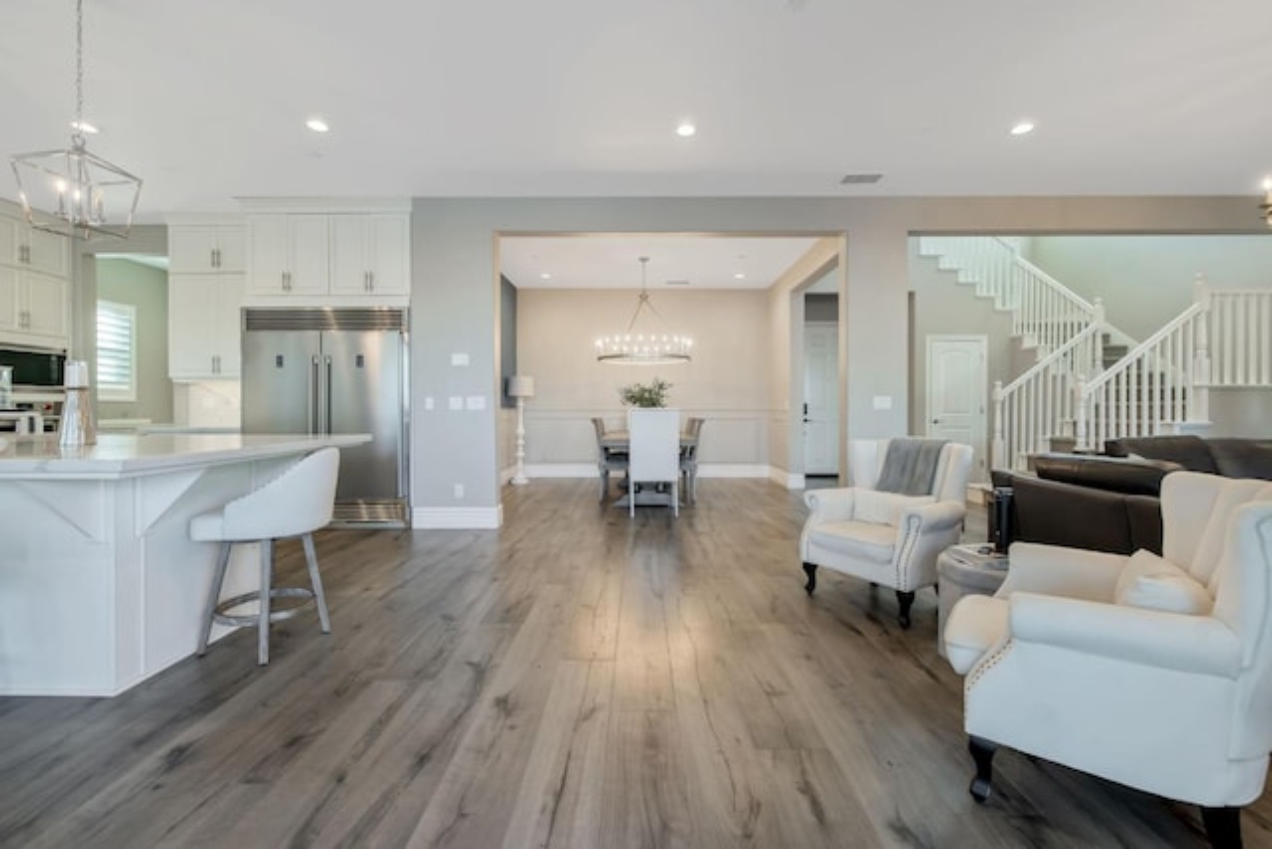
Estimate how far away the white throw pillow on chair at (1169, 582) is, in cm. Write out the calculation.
Endpoints: (1115, 585), (1212, 599)
Physical size ≈ 24.3 cm
Size in the image = √((1212 − 1115)² + (599 − 585)²) = 98 px
Focal length ≈ 580 px
Depth = focal length × physical size / size in the image = 580 × 24.3 / 98 = 143.8 cm
